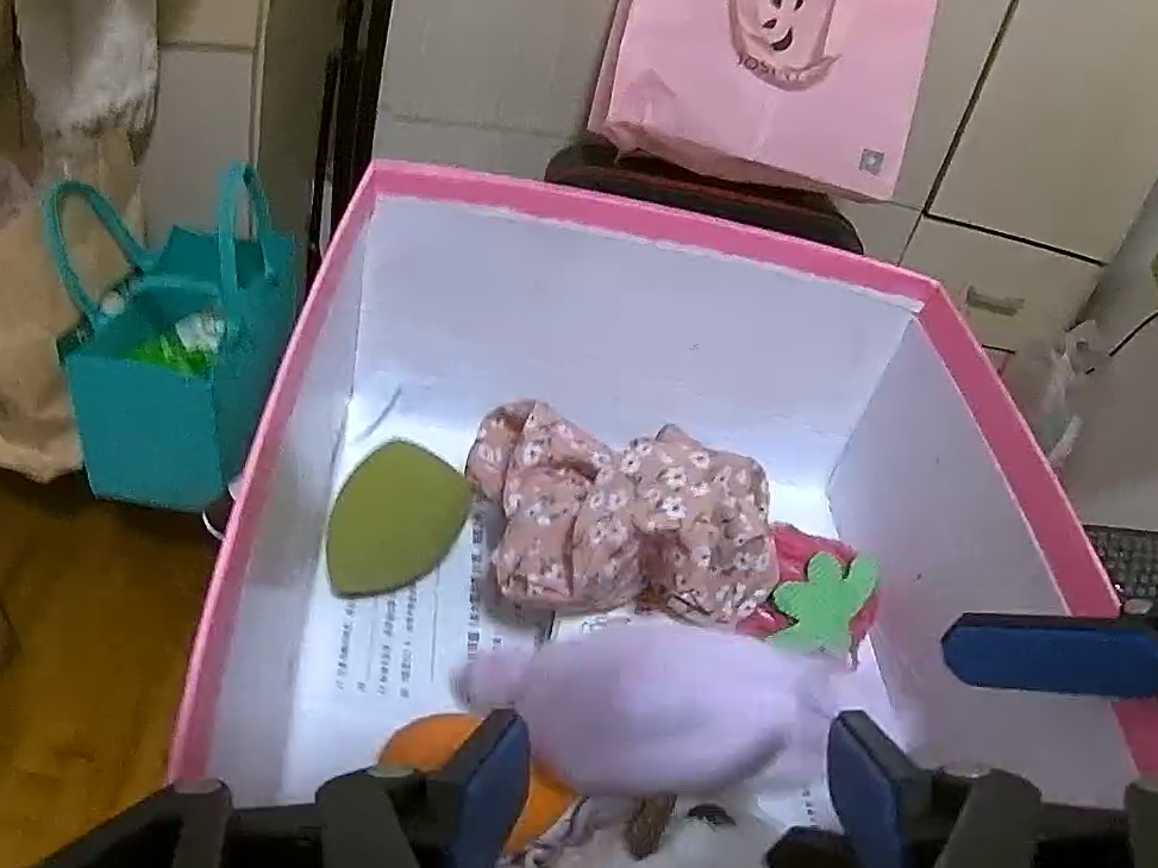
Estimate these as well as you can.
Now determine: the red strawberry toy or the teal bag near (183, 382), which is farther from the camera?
teal bag

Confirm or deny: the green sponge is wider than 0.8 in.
yes

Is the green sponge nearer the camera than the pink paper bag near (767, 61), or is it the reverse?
green sponge

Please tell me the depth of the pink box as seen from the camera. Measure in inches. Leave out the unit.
11.1

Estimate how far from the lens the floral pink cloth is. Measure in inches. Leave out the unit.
9.2

